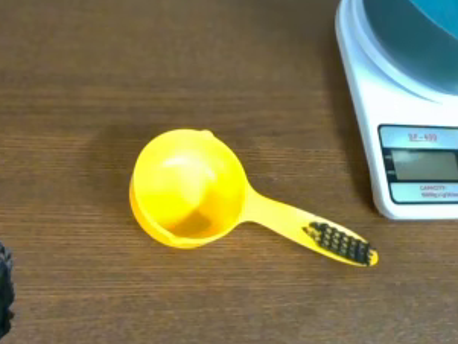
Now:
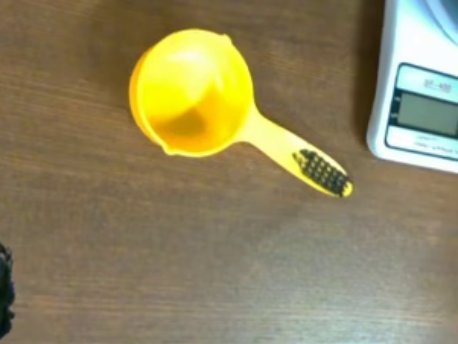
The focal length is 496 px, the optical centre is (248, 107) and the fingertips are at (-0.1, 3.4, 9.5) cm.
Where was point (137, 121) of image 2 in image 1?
[141, 221]
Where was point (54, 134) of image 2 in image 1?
[67, 260]
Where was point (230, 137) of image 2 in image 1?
[235, 220]
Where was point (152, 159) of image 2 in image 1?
[167, 266]
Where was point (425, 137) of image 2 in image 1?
[431, 187]
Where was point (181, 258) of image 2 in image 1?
out of view
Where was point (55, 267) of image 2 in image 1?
out of view
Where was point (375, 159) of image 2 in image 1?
[391, 223]
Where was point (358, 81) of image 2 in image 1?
[348, 156]
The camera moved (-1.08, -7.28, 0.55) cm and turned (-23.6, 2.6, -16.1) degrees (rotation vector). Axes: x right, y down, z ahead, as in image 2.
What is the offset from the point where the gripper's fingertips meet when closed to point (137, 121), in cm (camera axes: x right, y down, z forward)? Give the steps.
Same point in image 1: (141, 221)
Lens distortion: small
Corrected for the turn = (141, 221) rotated by (23.6, -2.6, 16.1) degrees = (118, -22)
Parallax in y = -22 - 121 = -143 px
Pixels from centre = -22 - 107 = -129 px
Depth = (focal length * move down - pixels from centre * move ahead) / parallax = (496 * (-7.28) - (-129) * 0.55) / (-143) = (-3610.88 - (-70.95)) / (-143) = -3539.93 / (-143) = 24.8 cm
Right of the camera = (x - centre x) * depth / focal length = (137 - 248) * 24.8 / 496 = -5.6 cm
Down from the camera = (y - centre y) * depth / focal length = (121 - 107) * 24.8 / 496 = 0.7 cm
Offset = (right, down, depth) - fingertips = (-5.6, 0.7, 24.8) - (-0.1, 3.4, 9.5) = (-5.5, -2.7, 15.3) cm
Between the fingers? no
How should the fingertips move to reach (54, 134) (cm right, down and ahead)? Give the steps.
Same point in image 1: (67, 260)
Lens distortion: small
Corrected for the turn = (67, 260) rotated by (23.6, -2.6, 16.1) degrees = (38, -5)
Parallax in y = -5 - 134 = -139 px
Pixels from centre = -5 - 107 = -112 px
Depth = (focal length * move down - pixels from centre * move ahead) / parallax = (496 * (-7.28) - (-112) * 0.55) / (-139) = (-3610.88 - (-61.6)) / (-139) = -3549.28 / (-139) = 25.5 cm
Right of the camera = (x - centre x) * depth / focal length = (54 - 248) * 25.5 / 496 = -10.0 cm
Down from the camera = (y - centre y) * depth / focal length = (134 - 107) * 25.5 / 496 = 1.4 cm
Offset = (right, down, depth) - fingertips = (-10.0, 1.4, 25.5) - (-0.1, 3.4, 9.5) = (-9.9, -2.0, 16.0) cm
Between the fingers? no
